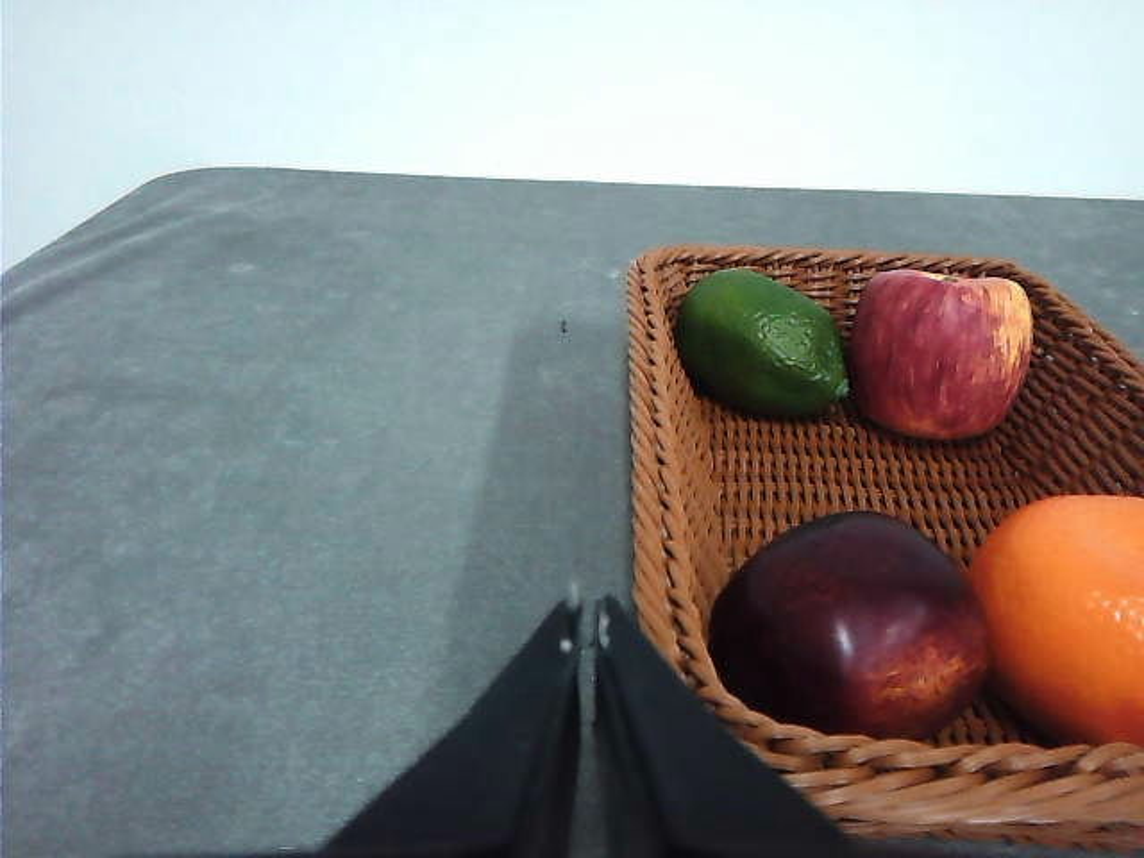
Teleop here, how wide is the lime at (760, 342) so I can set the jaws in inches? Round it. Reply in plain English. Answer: Width-wise, the lime at (760, 342) comes in at 2 in.
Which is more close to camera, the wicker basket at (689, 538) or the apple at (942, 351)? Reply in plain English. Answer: Of the wicker basket at (689, 538) and the apple at (942, 351), the one in front from the camera's view is the wicker basket.
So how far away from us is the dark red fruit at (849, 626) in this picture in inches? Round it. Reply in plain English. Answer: The camera is separated from the dark red fruit at (849, 626) by 8 in.
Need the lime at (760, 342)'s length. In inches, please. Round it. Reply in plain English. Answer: At full length, the lime at (760, 342) measures close to 3 in.
